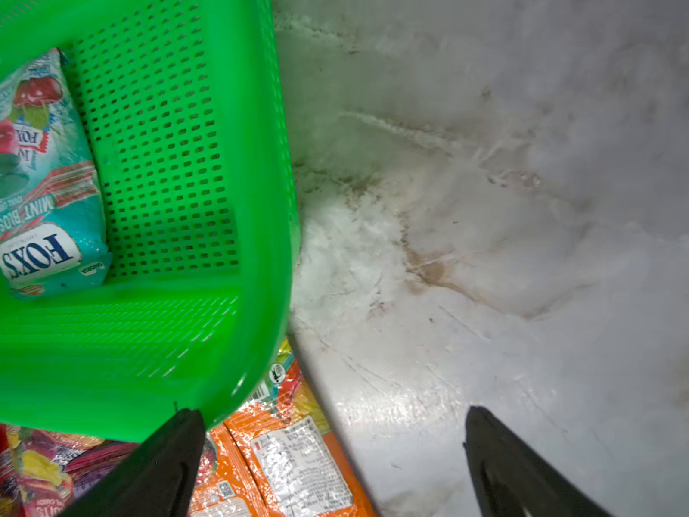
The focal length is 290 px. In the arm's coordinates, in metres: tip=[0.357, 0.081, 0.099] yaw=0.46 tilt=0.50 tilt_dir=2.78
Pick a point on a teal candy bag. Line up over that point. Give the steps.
Teal candy bag: at (25, 141)
Going straight down, the gripper lands at: (384, 332)
Error right in the picture: about -0.247 m
Error up in the picture: about 0.112 m
Picture right, in the arm's axes = (cos(yaw), sin(yaw)) = (cos(0.46), sin(0.46)) = (0.896, 0.444)
Picture up, in the arm's axes = (-sin(yaw), cos(yaw)) = (-0.444, 0.896)
Move = error right * picture right + error up * picture up = -0.247 * (0.896, 0.444) + 0.112 * (-0.444, 0.896) = (-0.271, -0.009) m
Goal = tip + move = (0.357, 0.081) + (-0.271, -0.009) = (0.086, 0.072) m
Length of the move = sqrt((-0.271)^2 + (-0.009)^2) = 0.271 m
Lined up before the move (within 0.02 m)? 0.271 >= 0.02, so no
